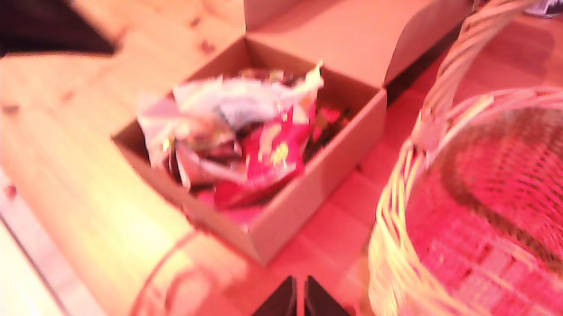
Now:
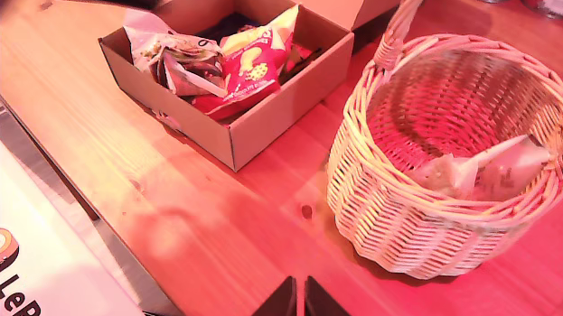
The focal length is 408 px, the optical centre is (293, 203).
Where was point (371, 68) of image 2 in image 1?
[409, 149]
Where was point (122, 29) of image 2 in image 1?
[135, 121]
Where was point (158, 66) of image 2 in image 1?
[170, 162]
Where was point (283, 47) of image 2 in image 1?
[305, 120]
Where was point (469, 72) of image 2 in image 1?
[539, 127]
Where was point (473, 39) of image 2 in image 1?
[540, 92]
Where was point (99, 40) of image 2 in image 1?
[112, 137]
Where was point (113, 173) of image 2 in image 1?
[133, 281]
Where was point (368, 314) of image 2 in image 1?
out of view
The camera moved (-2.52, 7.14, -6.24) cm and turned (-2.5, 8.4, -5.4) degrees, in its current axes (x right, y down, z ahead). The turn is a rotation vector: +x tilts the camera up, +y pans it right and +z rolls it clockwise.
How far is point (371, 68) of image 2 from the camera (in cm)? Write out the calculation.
Match in image 1: (409, 149)
Lens distortion: small
With the camera's turn undone = (409, 149) rotated by (2.5, -8.4, 5.4) degrees = (352, 141)
Shift in y = 141 - 68 = 73 px
Pixels from centre = 141 - 203 = -62 px
Depth = (focal length * move down - pixels from centre * move ahead) / shift = (408 * 7.14 - (-62) * (-6.24)) / 73 = (2913.12 - 386.88) / 73 = 2526.24 / 73 = 34.6 cm
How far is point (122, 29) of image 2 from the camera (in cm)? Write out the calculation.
Match in image 1: (135, 121)
Lens distortion: small
With the camera's turn undone = (135, 121) rotated by (2.5, -8.4, 5.4) degrees = (70, 77)
Shift in x = 70 - 122 = -52 px
Pixels from centre = 70 - 293 = -223 px
Depth = (focal length * move right - pixels from centre * move ahead) / shift = (408 * (-2.52) - (-223) * (-6.24)) / (-52) = (-1028.16 - 1391.52) / (-52) = -2419.68 / (-52) = 46.5 cm
